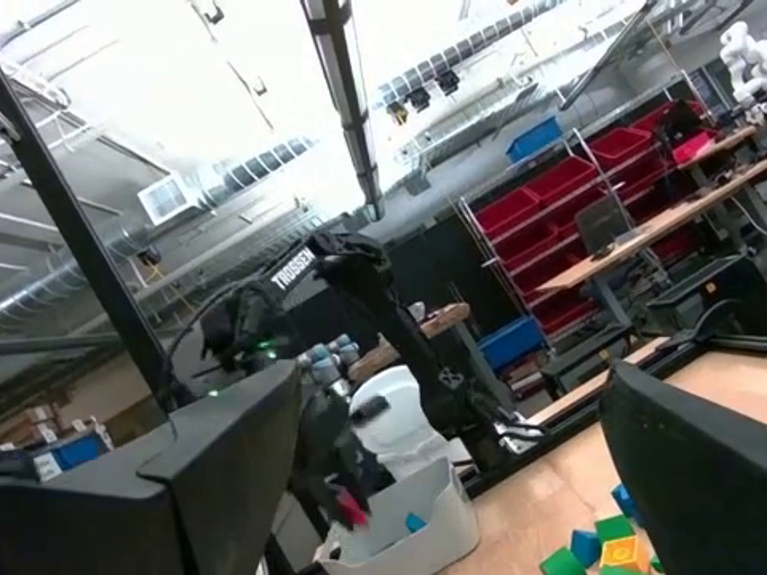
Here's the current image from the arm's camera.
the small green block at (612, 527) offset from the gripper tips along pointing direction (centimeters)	26.7
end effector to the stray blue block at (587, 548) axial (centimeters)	25.8
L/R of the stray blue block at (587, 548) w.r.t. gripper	right
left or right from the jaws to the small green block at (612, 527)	right
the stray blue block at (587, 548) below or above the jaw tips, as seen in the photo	below
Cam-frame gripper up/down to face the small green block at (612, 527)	down
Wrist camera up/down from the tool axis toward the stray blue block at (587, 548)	down
